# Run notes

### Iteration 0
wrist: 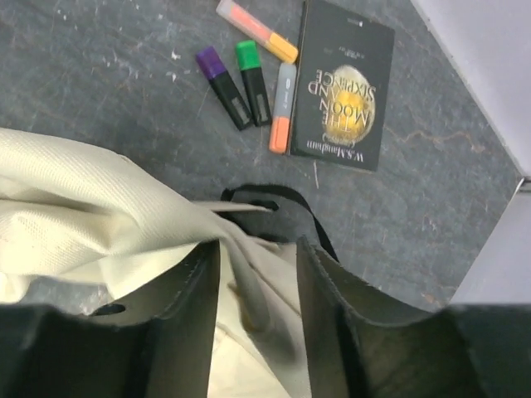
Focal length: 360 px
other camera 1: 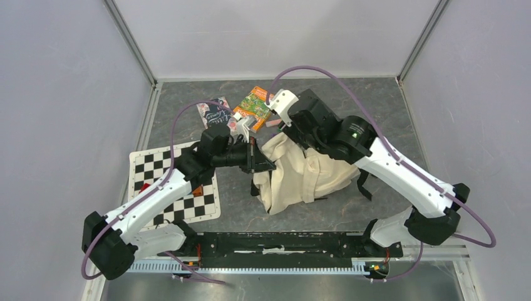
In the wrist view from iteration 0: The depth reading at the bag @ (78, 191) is 0.12 meters.
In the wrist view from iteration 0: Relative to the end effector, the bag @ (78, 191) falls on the left.

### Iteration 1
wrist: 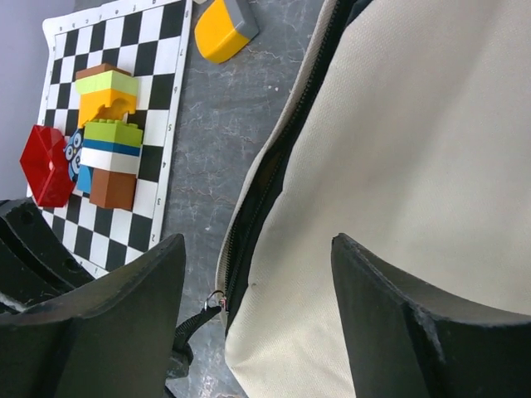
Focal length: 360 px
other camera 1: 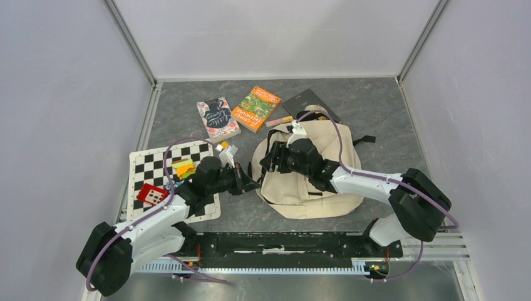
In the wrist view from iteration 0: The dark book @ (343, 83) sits 0.41 meters from the gripper's fingertips.
